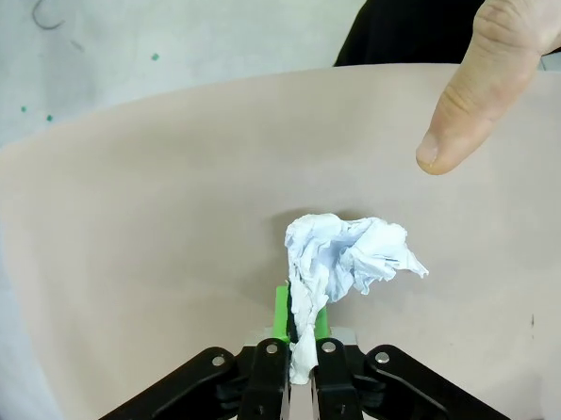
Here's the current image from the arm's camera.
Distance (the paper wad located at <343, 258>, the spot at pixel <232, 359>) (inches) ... 2.4
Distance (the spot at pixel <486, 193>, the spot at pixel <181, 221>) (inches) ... 6.5
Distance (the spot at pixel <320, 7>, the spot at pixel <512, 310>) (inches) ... 44.7
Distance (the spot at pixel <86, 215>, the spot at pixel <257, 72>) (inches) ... 38.1
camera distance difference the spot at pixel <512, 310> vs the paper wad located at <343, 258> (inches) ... 1.7
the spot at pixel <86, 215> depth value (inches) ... 6.1
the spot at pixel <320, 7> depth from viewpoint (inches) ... 40.2
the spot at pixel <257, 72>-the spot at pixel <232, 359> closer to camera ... spot at pixel <232, 359>
